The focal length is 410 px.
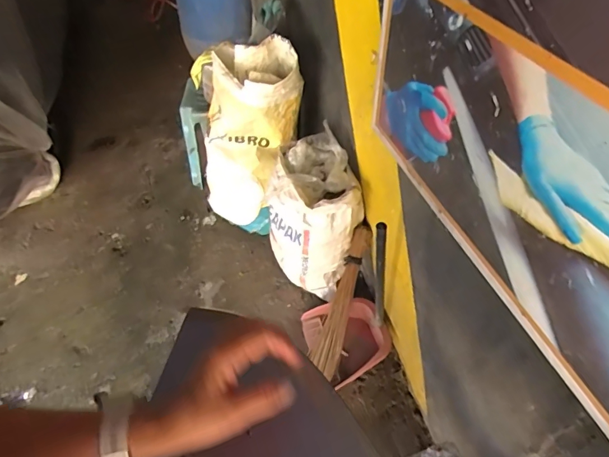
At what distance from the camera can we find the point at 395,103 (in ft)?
2.827

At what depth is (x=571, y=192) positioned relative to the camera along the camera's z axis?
483 mm

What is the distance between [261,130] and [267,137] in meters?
0.057

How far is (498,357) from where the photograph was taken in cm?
80.8

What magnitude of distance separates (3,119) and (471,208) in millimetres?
1819

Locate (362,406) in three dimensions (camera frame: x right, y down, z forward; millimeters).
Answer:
(198, 599, 1411)

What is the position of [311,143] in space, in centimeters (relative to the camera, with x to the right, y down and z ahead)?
(2.7, -31.2, 148.1)

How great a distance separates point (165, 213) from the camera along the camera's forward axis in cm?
204.9

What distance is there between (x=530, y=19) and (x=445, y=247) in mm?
578

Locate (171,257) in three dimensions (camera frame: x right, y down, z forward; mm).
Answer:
(-585, 124, 1834)

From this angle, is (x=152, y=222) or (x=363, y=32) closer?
(x=363, y=32)

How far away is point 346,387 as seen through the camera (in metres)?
1.433

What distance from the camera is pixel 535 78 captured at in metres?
0.482

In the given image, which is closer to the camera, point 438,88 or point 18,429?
point 18,429

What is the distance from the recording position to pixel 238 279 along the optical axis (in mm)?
1753

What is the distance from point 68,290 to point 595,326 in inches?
71.53

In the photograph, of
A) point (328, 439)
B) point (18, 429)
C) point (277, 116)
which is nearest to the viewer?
point (18, 429)

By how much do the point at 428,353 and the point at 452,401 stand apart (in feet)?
0.465

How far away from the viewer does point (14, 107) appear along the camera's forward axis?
1.681 metres

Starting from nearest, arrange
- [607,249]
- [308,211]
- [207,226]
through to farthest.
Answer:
1. [607,249]
2. [308,211]
3. [207,226]

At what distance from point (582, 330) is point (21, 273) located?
2.053 metres

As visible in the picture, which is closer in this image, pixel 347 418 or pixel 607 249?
pixel 607 249

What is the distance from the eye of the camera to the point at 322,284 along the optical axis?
1617 millimetres
